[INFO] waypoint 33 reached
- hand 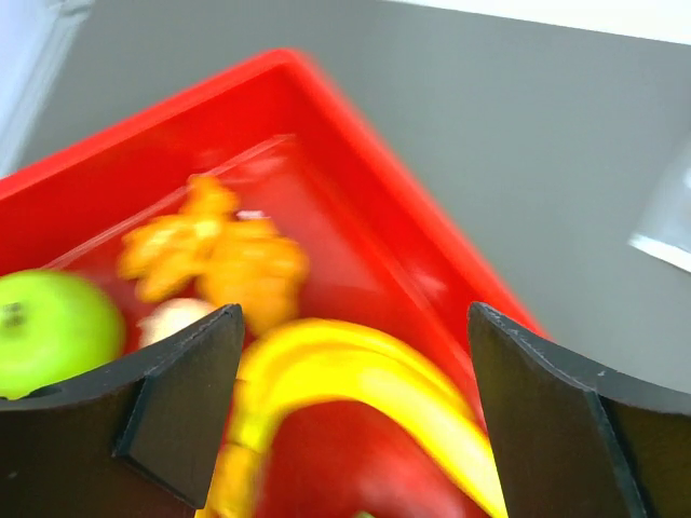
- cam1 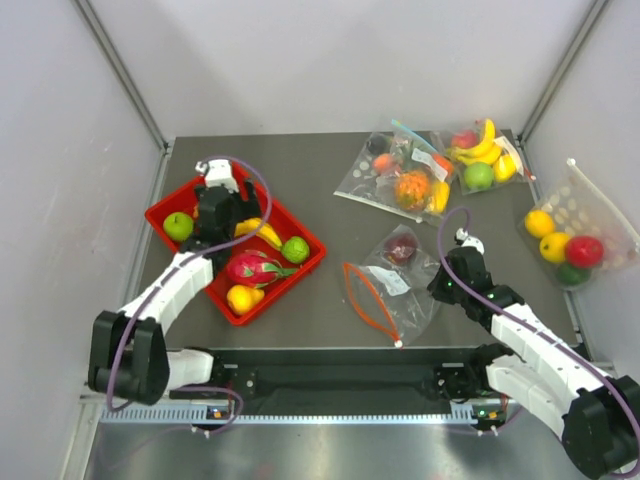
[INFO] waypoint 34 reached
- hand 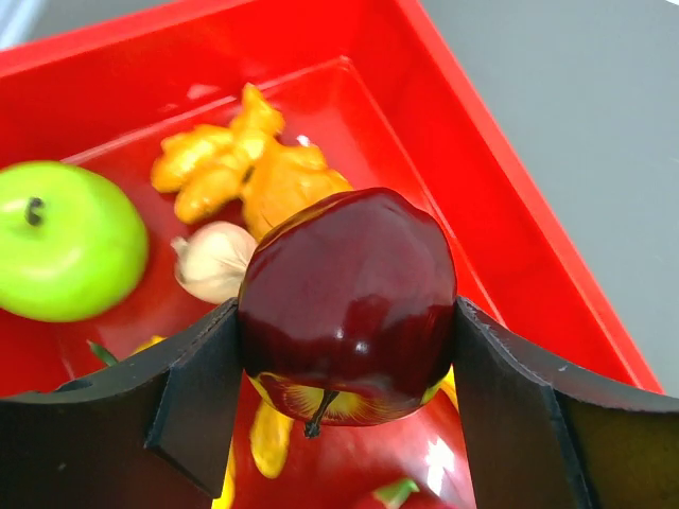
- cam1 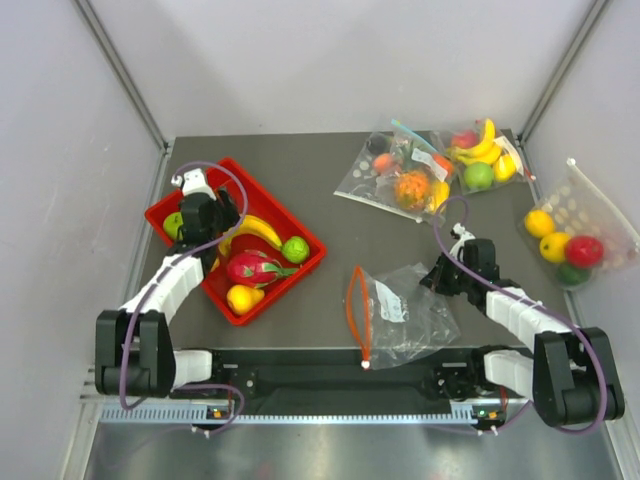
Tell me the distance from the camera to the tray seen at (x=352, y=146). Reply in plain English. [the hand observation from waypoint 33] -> The camera is separated from the tray seen at (x=352, y=146) by 279 mm.
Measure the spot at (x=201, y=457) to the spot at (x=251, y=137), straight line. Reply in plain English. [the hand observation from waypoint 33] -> Straight-line distance, the spot at (x=201, y=457) to the spot at (x=251, y=137): 281 mm.
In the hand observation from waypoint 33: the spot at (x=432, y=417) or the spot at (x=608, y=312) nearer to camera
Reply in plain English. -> Of the spot at (x=432, y=417) and the spot at (x=608, y=312), the one in front from the camera's view is the spot at (x=432, y=417).
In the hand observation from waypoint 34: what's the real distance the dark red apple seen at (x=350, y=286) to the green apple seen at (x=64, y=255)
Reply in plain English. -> The distance separating the dark red apple seen at (x=350, y=286) and the green apple seen at (x=64, y=255) is roughly 149 mm.
